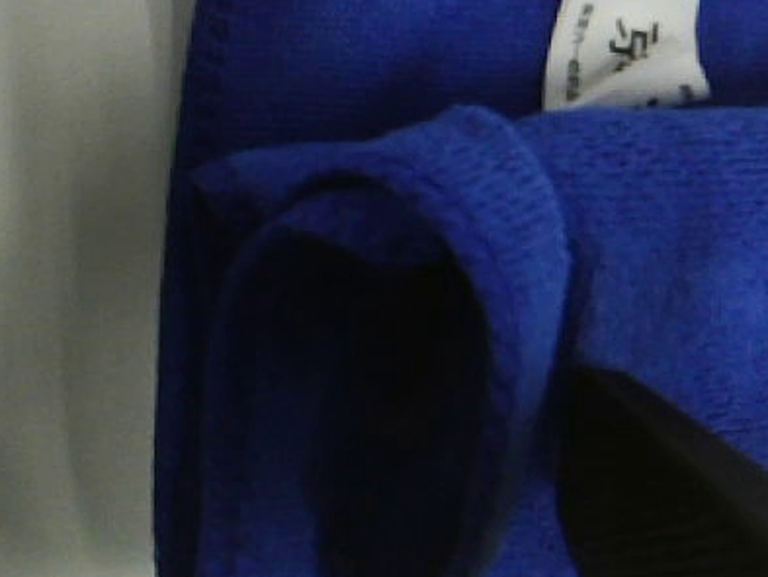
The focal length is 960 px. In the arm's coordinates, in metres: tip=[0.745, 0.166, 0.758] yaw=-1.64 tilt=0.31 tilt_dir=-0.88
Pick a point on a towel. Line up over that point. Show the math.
Towel: pixel (303, 339)
Spot straight below the gripper: (267, 441)
Error right in the image ≈ 0.003 m
Error up in the image ≈ 0.014 m
Image right, in the arm's axes = (cos(yaw), sin(yaw)) = (cos(-1.64), sin(-1.64)) = (-0.069, -0.998)
Image up, in the arm's axes = (-sin(yaw), cos(yaw)) = (0.998, -0.069)
Move = error right × image right + error up × image up = 0.003 × (-0.069, -0.998) + 0.014 × (0.998, -0.069) = (0.014, -0.004) m
Target = tip + move = (0.745, 0.166) + (0.014, -0.004) = (0.759, 0.162) m
Distance to move = √(0.014² + (-0.004)²) = 0.015 m
Lined up before the move (within 0.02 m)? 0.015 < 0.02, so yes
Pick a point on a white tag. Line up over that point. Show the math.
White tag: pixel (626, 30)
Spot straight below the gripper: (267, 441)
Error right in the image ≈ 0.063 m
Error up in the image ≈ 0.051 m
Image right, in the arm's axes = (cos(yaw), sin(yaw)) = (cos(-1.64), sin(-1.64)) = (-0.069, -0.998)
Image up, in the arm's axes = (-sin(yaw), cos(yaw)) = (0.998, -0.069)
Move = error right × image right + error up × image up = 0.063 × (-0.069, -0.998) + 0.051 × (0.998, -0.069) = (0.047, -0.066) m
Target = tip + move = (0.745, 0.166) + (0.047, -0.066) = (0.792, 0.100) m
Distance to move = √(0.047² + (-0.066)²) = 0.081 m
Lined up before the move (within 0.02 m)? 0.081 ≥ 0.02, so no
